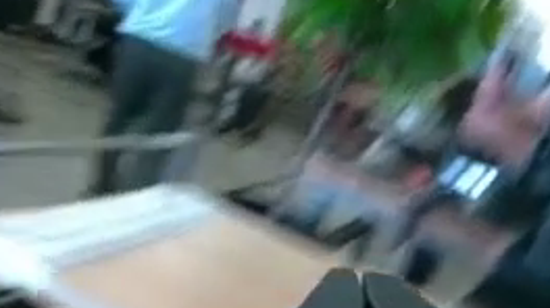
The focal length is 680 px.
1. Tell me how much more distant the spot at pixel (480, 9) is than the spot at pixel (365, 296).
19.2 in.
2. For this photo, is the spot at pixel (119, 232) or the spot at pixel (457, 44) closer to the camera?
The spot at pixel (119, 232).
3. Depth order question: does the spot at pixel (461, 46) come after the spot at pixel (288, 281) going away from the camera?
Yes.
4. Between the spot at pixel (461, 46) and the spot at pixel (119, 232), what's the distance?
14.5 in.
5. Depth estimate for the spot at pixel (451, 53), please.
23.6 in.
